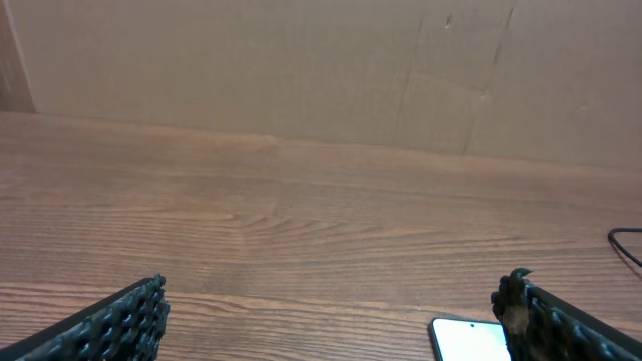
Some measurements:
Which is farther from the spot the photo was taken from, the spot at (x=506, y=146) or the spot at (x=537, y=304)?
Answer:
The spot at (x=506, y=146).
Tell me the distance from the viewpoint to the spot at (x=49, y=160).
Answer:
Around 0.458 meters.
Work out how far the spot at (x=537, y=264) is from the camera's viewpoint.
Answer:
Around 0.377 meters.
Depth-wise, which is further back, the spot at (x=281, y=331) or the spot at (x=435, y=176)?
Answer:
The spot at (x=435, y=176).
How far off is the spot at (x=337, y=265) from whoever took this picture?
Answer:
Around 0.342 meters.
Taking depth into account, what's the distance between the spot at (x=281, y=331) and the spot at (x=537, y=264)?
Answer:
Around 0.305 meters.
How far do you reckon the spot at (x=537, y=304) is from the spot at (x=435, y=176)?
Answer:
Around 0.482 meters.
